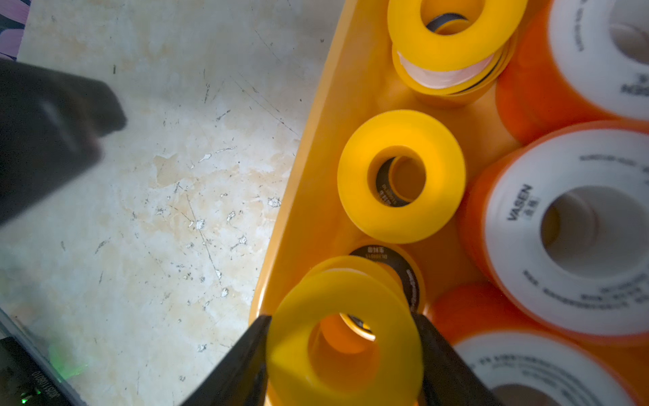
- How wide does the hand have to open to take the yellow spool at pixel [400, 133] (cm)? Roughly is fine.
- 5 cm
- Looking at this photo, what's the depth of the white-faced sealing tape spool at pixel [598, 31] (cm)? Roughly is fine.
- 8 cm
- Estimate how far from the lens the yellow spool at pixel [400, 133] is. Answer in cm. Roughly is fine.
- 10 cm
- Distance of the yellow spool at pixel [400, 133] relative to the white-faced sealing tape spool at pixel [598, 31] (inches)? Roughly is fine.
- 3 in
